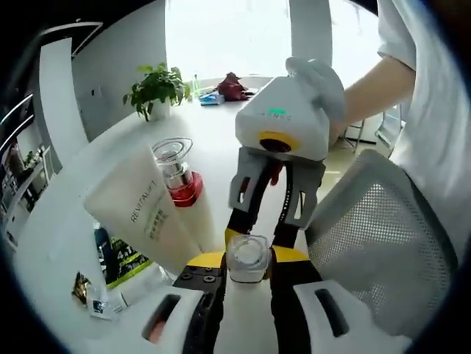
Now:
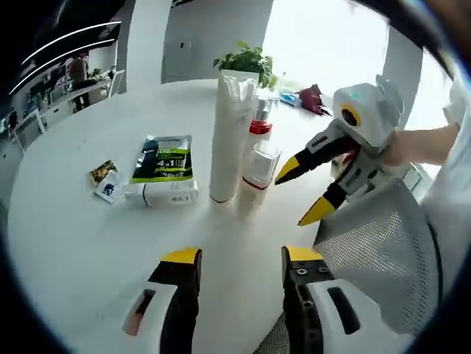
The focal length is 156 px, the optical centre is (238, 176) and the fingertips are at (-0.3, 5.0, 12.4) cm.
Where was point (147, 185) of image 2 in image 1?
[123, 292]
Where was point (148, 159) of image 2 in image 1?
[107, 255]
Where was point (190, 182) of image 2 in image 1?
[156, 269]
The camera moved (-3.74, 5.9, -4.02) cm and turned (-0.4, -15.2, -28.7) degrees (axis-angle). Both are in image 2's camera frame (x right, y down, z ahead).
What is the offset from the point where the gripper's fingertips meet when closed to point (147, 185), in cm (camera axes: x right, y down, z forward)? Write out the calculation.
Same point in image 1: (123, 292)
Lens distortion: too large to triangulate
Estimated depth ≈ 20.5 cm
Right of the camera ≈ -13.7 cm
Down from the camera ≈ 1.2 cm
From the fingertips = (right, down, depth) - fingertips = (-13.7, 1.2, 20.5) - (-0.3, 5.0, 12.4) = (-13.4, -3.8, 8.1) cm
Between the fingers? no
